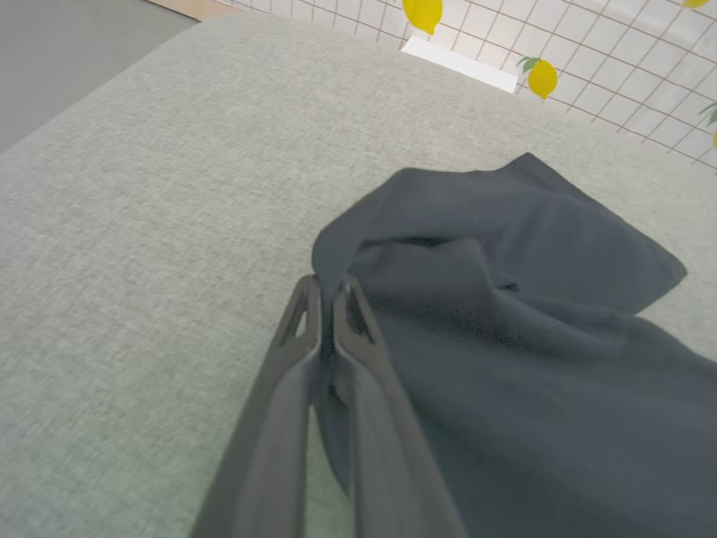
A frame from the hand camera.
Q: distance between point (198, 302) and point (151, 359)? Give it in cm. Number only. 2.9
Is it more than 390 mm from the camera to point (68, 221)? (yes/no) No.
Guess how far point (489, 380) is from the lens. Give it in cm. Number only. 15.8
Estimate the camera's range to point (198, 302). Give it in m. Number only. 0.161
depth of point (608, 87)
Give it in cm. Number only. 68.6
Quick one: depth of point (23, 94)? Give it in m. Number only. 0.647
